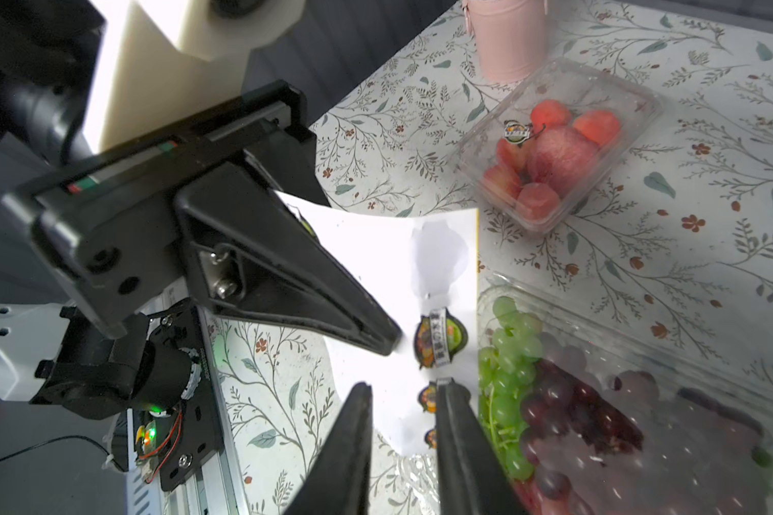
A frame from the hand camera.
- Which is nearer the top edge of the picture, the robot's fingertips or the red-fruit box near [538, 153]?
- the red-fruit box near [538, 153]
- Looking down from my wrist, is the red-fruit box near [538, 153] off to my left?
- nope
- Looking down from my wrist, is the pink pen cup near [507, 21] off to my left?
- nope
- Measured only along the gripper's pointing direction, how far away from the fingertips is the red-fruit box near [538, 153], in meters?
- 0.248 meters
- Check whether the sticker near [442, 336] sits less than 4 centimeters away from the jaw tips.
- yep
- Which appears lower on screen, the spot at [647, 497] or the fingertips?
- the spot at [647, 497]
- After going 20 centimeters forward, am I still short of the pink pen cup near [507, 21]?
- yep
